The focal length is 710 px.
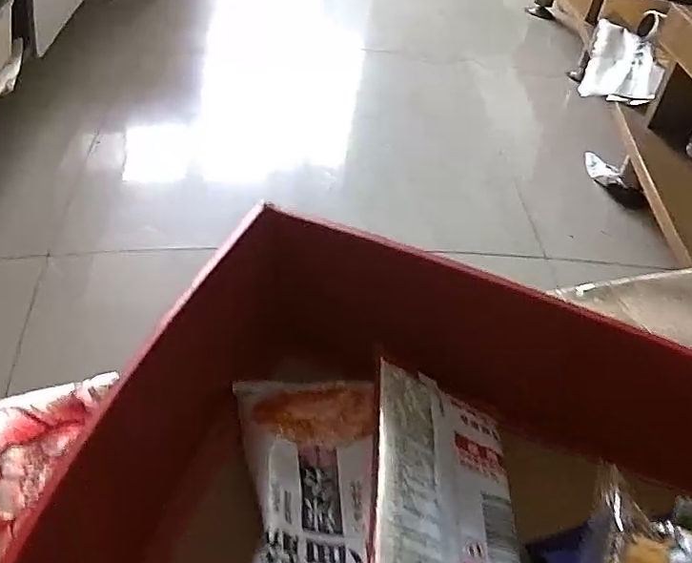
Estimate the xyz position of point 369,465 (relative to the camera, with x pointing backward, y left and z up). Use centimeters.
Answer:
(-24.0, -0.8, -6.3)

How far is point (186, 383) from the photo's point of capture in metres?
0.244

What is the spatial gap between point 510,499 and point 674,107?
751 mm

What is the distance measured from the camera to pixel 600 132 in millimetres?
1130

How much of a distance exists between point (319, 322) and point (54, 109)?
907mm

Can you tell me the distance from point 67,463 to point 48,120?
944 mm

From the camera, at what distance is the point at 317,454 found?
0.243 metres

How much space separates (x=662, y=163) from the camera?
0.810 metres

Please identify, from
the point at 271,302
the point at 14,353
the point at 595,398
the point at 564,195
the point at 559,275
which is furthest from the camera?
the point at 564,195

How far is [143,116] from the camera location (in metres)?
1.017

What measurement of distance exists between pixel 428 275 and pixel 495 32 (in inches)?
51.33

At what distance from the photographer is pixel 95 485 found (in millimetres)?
198

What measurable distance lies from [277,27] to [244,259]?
1.163 metres

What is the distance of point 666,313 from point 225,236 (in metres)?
0.566

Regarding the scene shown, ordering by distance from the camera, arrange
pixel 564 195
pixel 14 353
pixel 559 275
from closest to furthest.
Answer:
pixel 14 353 → pixel 559 275 → pixel 564 195

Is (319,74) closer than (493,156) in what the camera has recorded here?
No

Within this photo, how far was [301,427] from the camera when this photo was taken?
0.830 feet

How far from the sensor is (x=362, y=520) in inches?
8.58

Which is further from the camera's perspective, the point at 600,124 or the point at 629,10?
the point at 600,124

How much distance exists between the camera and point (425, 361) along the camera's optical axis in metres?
0.285

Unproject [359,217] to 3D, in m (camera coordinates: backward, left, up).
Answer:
(-0.870, -0.015, 0.079)

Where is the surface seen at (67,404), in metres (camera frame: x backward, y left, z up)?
(-0.279, 0.118, -0.045)
